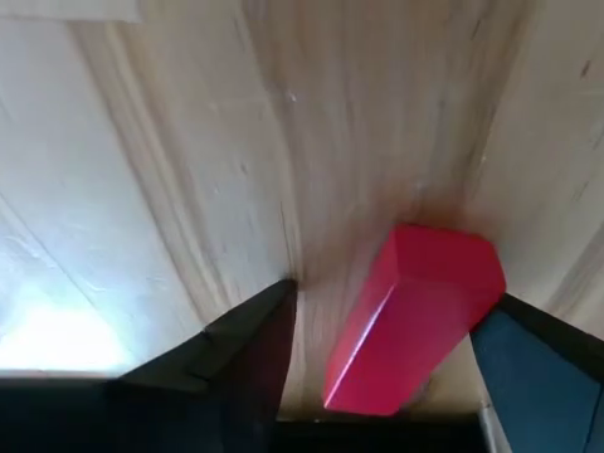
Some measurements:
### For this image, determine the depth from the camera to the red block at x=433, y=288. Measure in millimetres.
86

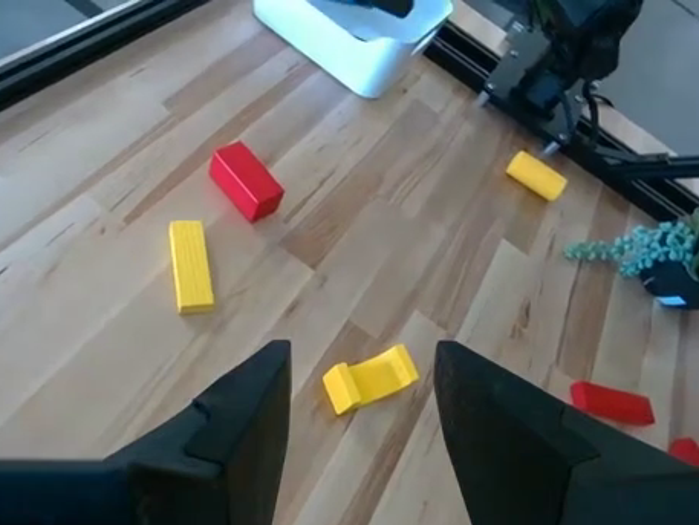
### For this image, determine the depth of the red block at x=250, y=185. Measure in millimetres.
402

